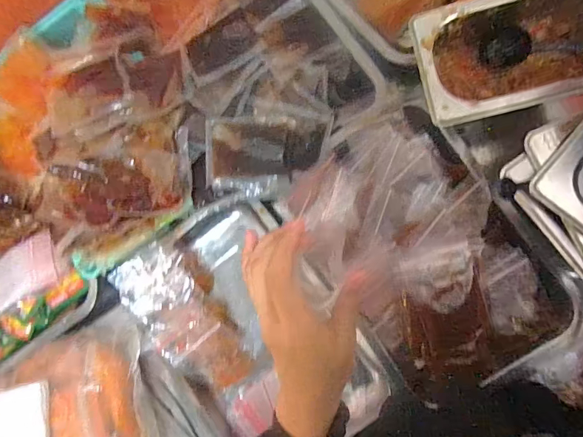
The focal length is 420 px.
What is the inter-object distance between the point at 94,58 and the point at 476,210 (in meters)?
0.448

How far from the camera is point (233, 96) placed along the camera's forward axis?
1.459 feet

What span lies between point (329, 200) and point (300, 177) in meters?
0.041

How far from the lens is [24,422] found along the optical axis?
18.44 inches

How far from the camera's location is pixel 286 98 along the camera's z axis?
43.5 centimetres

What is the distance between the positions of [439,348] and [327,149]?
0.236 m

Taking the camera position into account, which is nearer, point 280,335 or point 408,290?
point 280,335

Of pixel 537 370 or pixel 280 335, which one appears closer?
pixel 280 335

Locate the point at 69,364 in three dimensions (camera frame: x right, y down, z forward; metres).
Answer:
(-0.250, 0.164, 0.485)

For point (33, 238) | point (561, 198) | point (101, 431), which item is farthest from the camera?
point (33, 238)

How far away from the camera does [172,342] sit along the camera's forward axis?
0.464m

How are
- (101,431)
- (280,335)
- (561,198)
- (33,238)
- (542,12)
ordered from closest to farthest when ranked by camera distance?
(280,335)
(561,198)
(542,12)
(101,431)
(33,238)

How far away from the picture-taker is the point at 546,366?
40.6 centimetres

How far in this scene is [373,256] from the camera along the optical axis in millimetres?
413

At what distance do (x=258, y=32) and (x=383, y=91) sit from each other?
0.150 m

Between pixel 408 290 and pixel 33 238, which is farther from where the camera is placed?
pixel 33 238

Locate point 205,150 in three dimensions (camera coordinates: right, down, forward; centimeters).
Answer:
(-9.0, -7.3, 44.1)

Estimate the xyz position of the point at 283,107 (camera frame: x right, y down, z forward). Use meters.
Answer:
(-0.008, -0.117, 0.433)

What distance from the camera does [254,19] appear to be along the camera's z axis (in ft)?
1.485

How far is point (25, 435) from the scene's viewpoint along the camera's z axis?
1.537ft

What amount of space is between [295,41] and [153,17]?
0.567 feet

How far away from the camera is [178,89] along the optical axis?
452 mm

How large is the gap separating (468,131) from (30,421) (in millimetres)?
580
